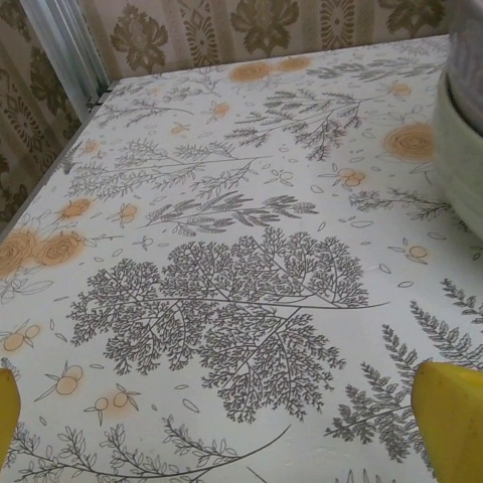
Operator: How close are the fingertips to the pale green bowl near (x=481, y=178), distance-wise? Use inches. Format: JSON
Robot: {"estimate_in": 4.8}
